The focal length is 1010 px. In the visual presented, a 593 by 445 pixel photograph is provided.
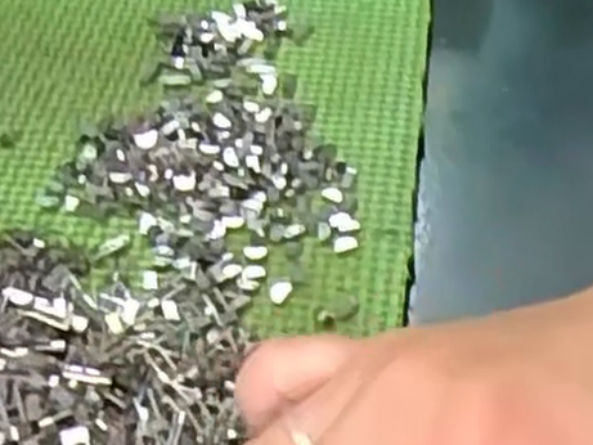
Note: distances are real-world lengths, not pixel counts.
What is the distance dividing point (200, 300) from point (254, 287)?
0.015m

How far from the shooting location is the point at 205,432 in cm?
25.8

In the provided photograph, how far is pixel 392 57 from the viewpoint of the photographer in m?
0.356

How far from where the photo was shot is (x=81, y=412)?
25.6 centimetres

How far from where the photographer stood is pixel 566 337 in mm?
200

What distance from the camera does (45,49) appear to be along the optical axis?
14.83 inches

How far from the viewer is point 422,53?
0.356 m

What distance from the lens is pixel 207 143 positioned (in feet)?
1.077

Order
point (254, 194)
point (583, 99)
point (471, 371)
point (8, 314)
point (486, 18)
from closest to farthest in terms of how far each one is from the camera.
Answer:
point (471, 371) < point (8, 314) < point (254, 194) < point (583, 99) < point (486, 18)

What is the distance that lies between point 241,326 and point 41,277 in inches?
2.33

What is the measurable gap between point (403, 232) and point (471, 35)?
0.105 meters

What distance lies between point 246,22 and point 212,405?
16.0 centimetres

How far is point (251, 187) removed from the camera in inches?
12.43

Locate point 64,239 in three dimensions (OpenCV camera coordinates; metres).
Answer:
(-0.068, 0.005, 0.313)

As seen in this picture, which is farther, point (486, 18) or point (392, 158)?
point (486, 18)

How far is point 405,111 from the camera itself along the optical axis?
1.111ft

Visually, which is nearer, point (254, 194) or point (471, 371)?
point (471, 371)

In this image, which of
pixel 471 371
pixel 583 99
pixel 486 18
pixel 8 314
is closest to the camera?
pixel 471 371

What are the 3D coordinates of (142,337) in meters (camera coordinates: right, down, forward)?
(-0.041, 0.031, 0.278)

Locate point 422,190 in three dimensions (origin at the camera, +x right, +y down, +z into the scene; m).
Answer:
(0.041, -0.010, 0.324)

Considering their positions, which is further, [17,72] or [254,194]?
[17,72]

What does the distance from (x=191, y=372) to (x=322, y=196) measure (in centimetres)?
7.4

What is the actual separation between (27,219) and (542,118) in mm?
170
